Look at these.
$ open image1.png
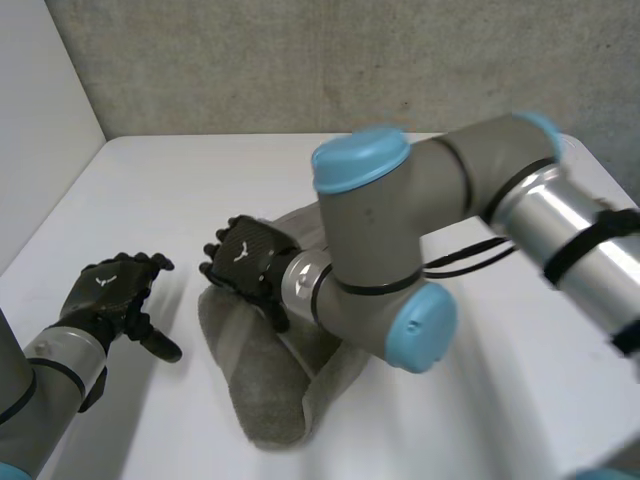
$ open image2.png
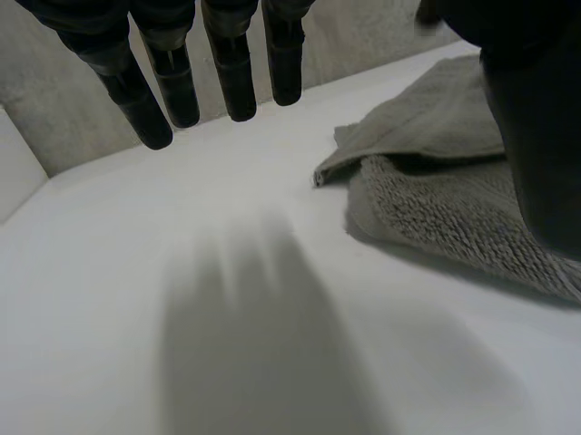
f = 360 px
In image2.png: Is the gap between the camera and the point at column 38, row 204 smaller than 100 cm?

yes

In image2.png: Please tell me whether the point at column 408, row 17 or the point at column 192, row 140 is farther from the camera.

point at column 408, row 17

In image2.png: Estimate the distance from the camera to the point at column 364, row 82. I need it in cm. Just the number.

65.9

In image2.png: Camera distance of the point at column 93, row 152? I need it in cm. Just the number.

67.9

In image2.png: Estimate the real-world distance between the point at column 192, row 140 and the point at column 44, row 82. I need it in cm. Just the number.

28.1

